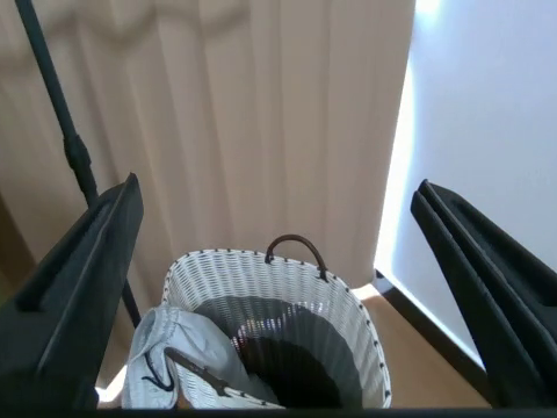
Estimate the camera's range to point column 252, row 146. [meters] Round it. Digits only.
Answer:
0.88
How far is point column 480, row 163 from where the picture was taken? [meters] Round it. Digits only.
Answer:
0.85
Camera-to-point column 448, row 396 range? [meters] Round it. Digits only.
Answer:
1.05
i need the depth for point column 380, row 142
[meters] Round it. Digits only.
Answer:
1.03
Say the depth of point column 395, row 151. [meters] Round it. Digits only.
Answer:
1.05
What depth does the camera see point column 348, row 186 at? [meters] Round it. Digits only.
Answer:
1.06
